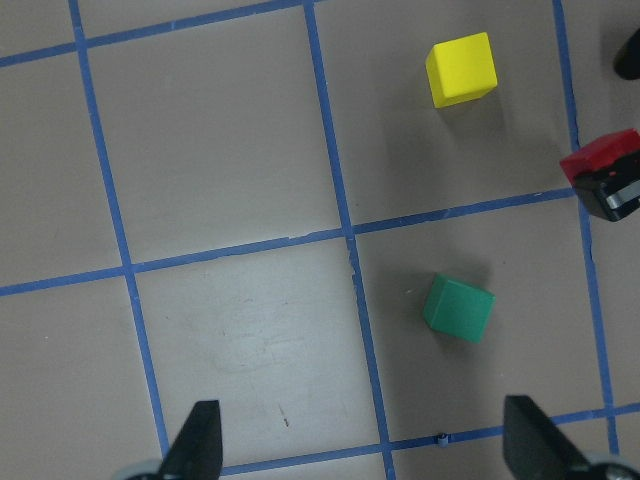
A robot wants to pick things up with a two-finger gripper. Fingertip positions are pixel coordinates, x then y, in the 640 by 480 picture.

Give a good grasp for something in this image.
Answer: [[444, 30], [467, 119]]

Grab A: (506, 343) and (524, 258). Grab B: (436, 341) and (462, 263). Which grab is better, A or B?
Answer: B

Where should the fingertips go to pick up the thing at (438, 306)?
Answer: [[438, 336], [467, 271]]

